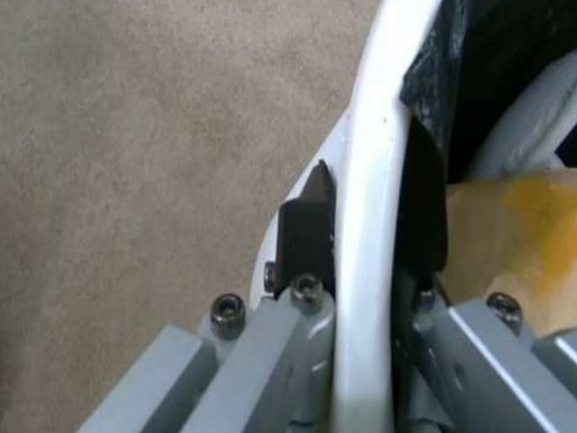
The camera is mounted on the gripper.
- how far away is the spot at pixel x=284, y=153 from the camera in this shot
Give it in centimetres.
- 60.6 cm.
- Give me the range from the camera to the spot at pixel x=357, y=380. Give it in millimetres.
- 95 mm.
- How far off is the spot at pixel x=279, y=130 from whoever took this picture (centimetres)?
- 62.4 cm.
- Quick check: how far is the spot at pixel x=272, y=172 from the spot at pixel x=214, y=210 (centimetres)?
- 10.2 cm.
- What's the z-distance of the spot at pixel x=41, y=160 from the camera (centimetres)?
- 51.9 cm.
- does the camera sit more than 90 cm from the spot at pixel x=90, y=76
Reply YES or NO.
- NO.
